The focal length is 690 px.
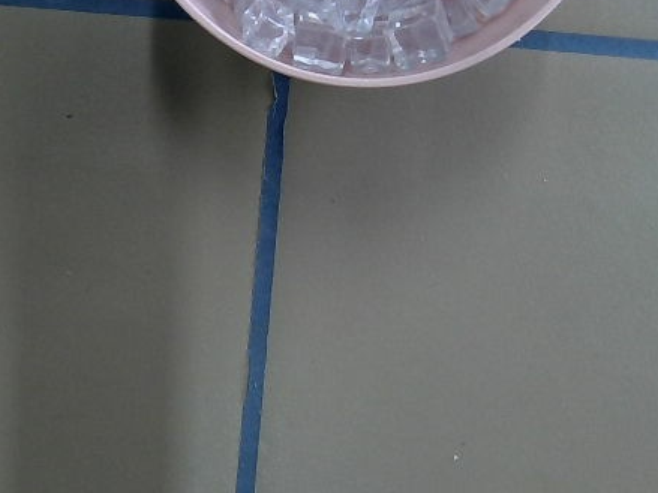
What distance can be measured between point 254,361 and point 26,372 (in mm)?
124

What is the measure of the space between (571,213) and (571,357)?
0.078 metres

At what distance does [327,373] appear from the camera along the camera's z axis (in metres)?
0.380

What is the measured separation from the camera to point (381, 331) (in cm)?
38.0

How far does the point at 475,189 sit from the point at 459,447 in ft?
0.462

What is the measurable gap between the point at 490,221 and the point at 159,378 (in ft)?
0.651

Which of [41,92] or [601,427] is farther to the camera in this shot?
[601,427]

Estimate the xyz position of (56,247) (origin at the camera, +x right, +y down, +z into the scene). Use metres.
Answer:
(-0.147, 0.001, 0.365)

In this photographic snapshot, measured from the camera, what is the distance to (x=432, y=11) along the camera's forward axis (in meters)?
0.310

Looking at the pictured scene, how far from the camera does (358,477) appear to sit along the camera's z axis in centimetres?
38.5

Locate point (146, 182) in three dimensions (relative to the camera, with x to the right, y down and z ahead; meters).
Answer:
(-0.098, -0.035, 0.365)

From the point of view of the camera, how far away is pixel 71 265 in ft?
1.202

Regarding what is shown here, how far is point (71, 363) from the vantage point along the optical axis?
1.215 ft

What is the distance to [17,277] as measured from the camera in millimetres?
365

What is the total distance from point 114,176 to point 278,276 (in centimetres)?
10.3

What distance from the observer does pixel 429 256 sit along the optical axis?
378 mm

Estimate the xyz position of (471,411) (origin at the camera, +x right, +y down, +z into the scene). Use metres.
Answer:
(0.077, 0.090, 0.386)

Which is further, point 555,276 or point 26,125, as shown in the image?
point 555,276

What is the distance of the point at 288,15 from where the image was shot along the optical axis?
1.005ft

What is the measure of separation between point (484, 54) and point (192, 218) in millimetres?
174
